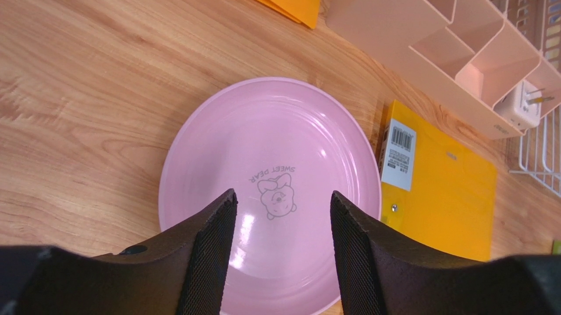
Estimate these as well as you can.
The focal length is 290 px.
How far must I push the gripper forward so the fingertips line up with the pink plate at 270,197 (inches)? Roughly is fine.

Around 2 inches

